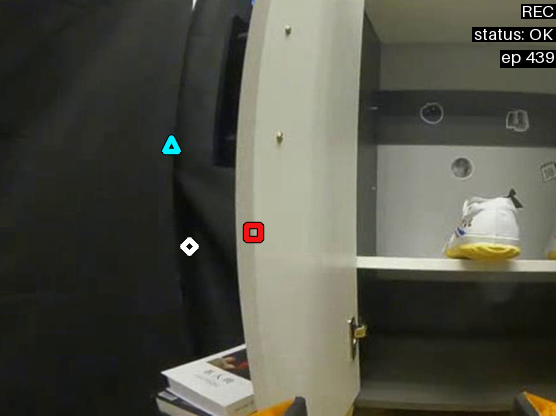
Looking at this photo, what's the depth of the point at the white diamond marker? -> 112.0 centimeters
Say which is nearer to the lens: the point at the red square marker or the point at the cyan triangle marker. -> the point at the red square marker
